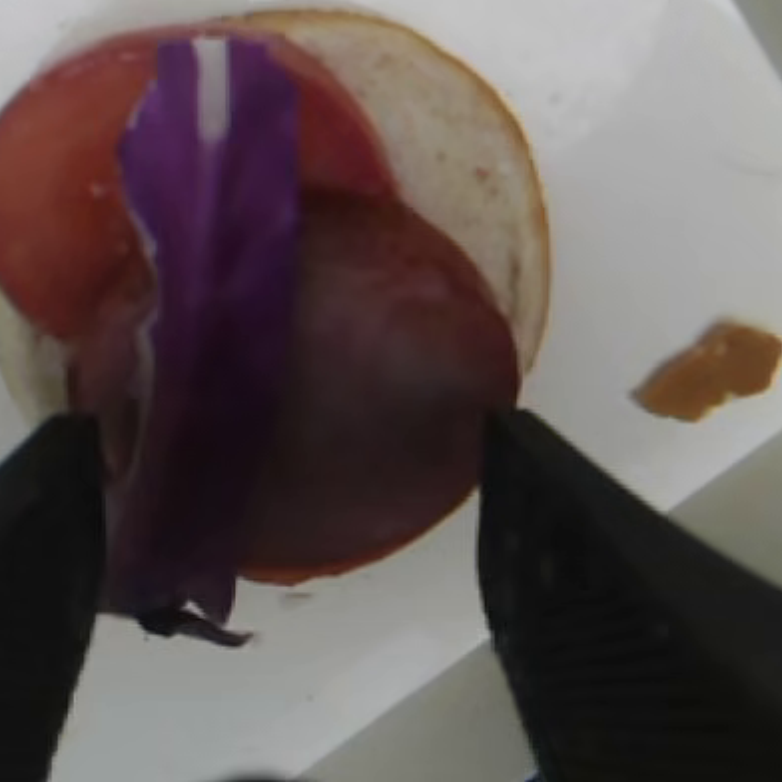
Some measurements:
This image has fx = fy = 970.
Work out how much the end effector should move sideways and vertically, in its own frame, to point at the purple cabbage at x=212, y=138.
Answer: The alignment correction needed for the purple cabbage at x=212, y=138 in the tool frame is 0.9 centimeters to the left and 4.2 centimeters up.
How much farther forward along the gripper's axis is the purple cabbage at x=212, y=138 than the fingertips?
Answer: The gripper's remaining advance to be level with the purple cabbage at x=212, y=138 is 0.7 centimeters.
